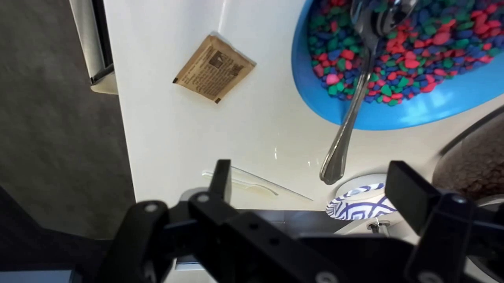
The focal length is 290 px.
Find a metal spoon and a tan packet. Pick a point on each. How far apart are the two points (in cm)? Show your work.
Metal spoon: at (356, 100), depth: about 21.0 cm
Tan packet: at (214, 68), depth: about 24.7 cm
Difference in the image plane: about 11.3 cm
Depth difference = 24.7 - 21.0 = 3.7 cm
Straight-line distance = sqrt(difference in the image plane^2 + depth difference^2) = sqrt(11.3^2 + 3.7^2) = 11.9 cm
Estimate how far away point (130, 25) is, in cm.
21.4
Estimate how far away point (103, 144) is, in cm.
185.1
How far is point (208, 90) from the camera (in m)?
0.267
